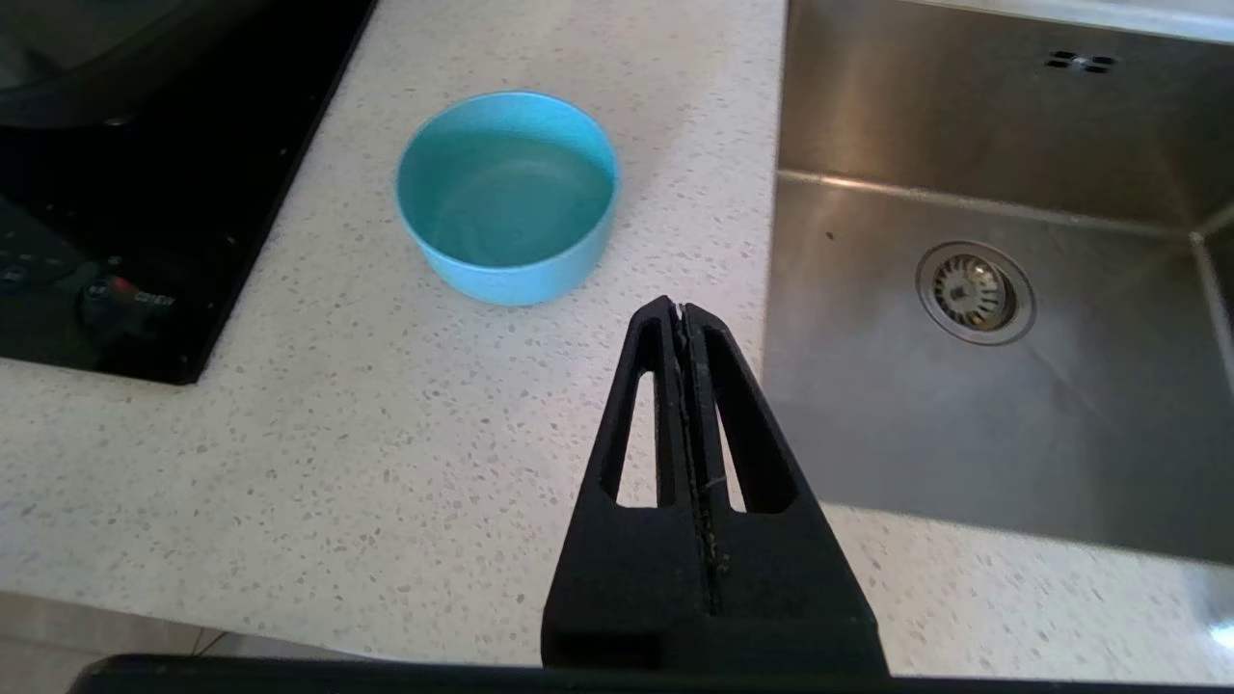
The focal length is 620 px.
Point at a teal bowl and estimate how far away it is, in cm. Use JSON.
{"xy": [507, 181], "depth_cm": 37.9}
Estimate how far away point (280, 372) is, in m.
0.342
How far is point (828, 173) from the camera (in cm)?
56.9
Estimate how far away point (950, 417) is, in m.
0.476
